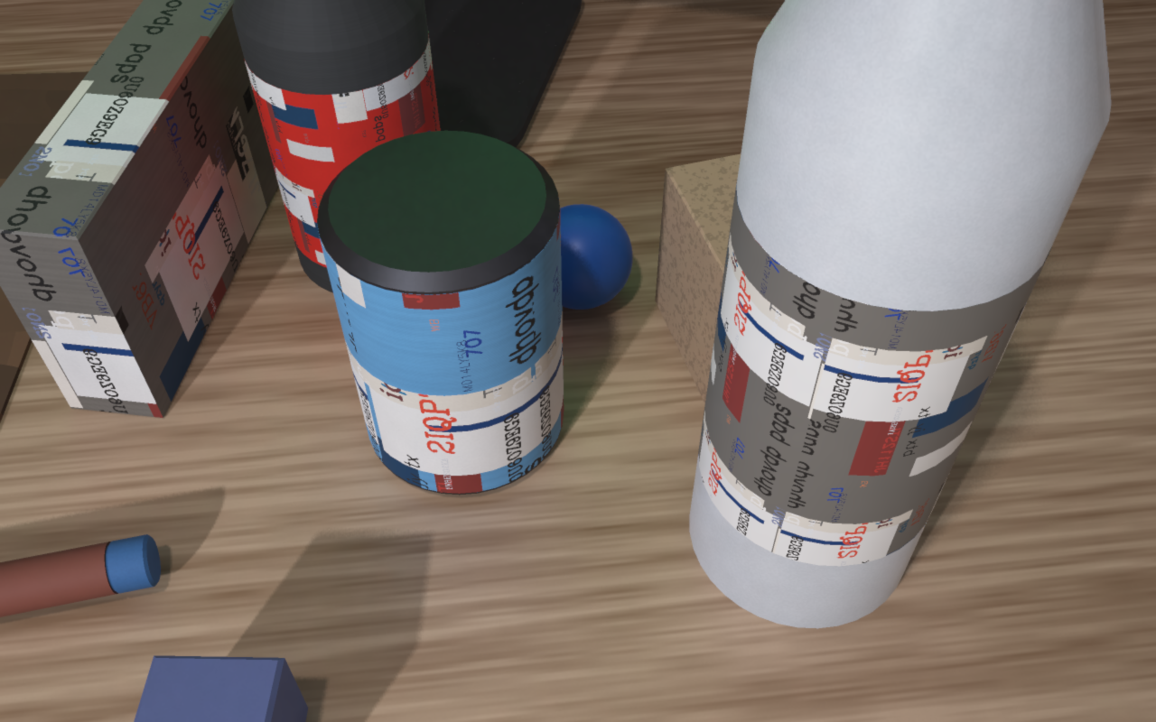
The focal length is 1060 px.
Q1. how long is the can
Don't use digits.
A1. Five inches.

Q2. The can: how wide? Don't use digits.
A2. Three inches.

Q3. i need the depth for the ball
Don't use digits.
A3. Sixteen inches.

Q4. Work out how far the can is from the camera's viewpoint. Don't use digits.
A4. Twelve inches.

